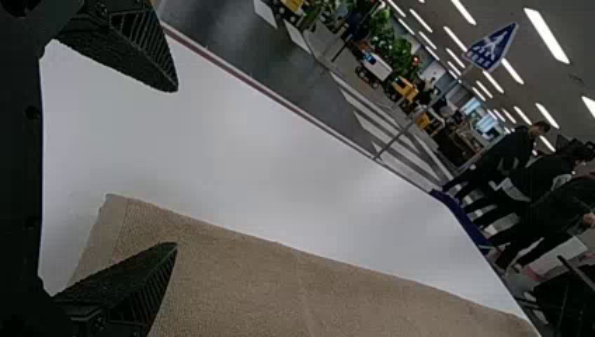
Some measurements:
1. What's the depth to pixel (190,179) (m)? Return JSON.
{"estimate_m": 0.34}
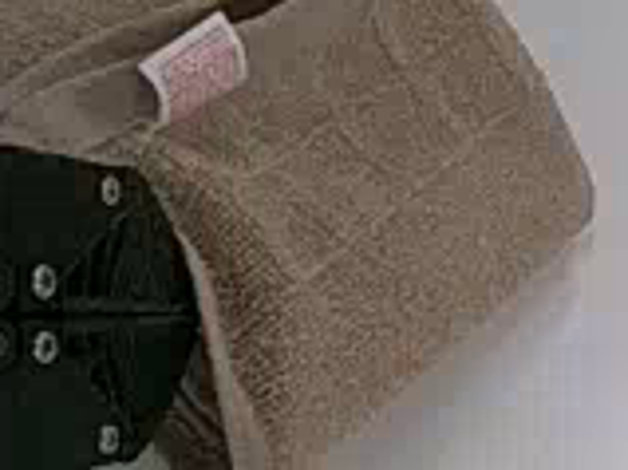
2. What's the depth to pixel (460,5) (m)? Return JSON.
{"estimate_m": 0.30}
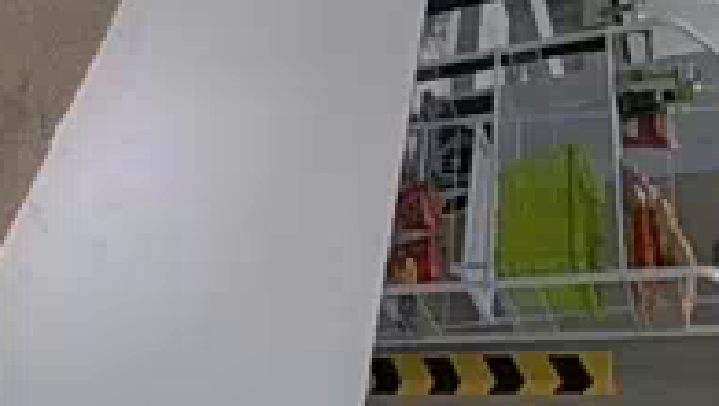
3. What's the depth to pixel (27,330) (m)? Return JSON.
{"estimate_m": 0.36}
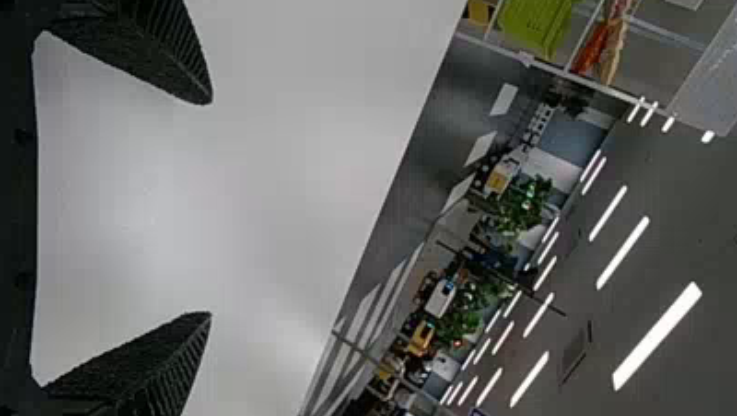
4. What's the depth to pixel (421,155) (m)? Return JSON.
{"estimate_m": 3.94}
